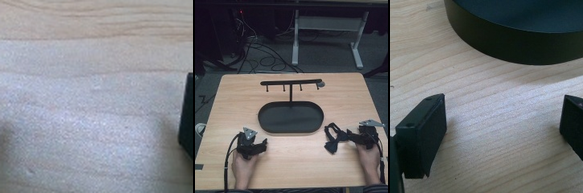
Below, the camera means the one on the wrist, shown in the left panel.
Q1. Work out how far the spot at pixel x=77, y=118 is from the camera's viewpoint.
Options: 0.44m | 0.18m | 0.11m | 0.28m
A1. 0.11m

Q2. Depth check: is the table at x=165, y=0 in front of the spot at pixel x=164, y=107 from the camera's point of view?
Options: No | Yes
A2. No

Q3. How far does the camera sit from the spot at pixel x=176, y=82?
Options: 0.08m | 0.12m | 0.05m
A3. 0.12m

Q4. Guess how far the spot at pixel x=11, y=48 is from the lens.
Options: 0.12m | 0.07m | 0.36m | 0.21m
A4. 0.12m

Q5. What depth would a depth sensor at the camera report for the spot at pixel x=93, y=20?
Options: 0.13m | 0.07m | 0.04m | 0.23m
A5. 0.13m

